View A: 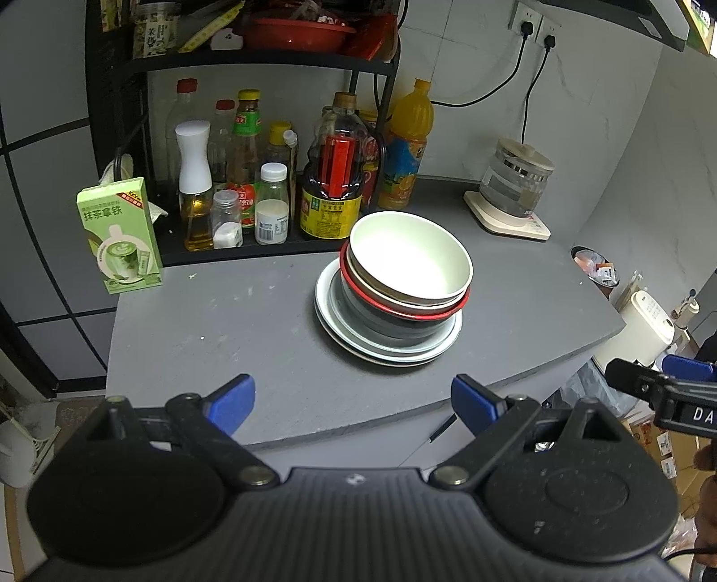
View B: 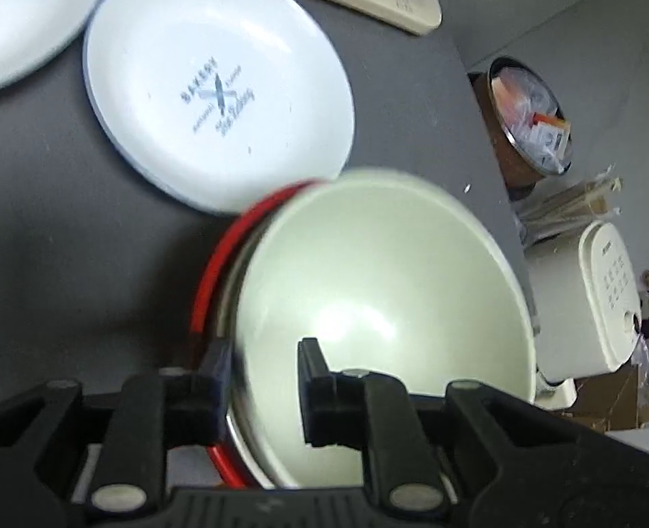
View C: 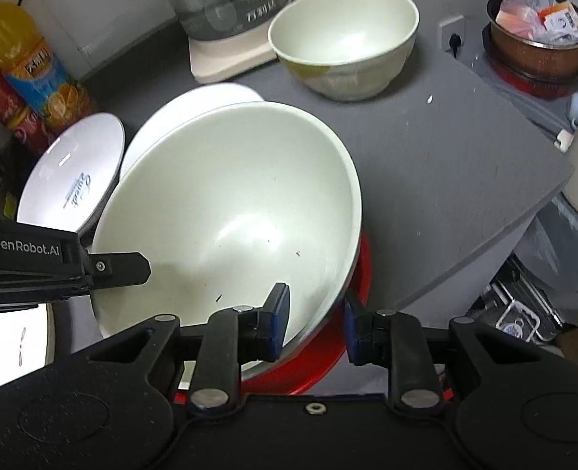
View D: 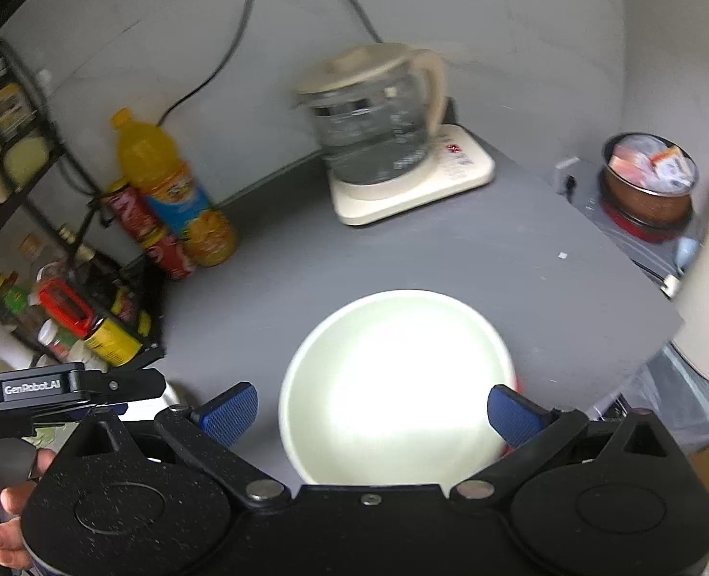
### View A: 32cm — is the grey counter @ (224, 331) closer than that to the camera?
Nope

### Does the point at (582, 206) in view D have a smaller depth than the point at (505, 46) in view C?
Nope

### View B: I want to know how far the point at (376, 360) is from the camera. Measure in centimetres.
23.9cm

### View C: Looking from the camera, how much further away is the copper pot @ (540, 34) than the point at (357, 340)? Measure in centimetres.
38.0cm

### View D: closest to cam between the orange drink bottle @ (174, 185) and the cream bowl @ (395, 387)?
The cream bowl

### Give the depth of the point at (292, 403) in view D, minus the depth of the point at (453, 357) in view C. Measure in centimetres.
16.5cm

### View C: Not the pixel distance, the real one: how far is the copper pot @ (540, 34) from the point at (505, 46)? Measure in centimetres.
7.9cm

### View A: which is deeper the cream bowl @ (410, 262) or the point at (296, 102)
The point at (296, 102)

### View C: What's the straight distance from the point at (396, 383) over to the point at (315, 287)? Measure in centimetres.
11.1cm

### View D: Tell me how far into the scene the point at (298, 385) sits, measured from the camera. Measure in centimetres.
24.9cm

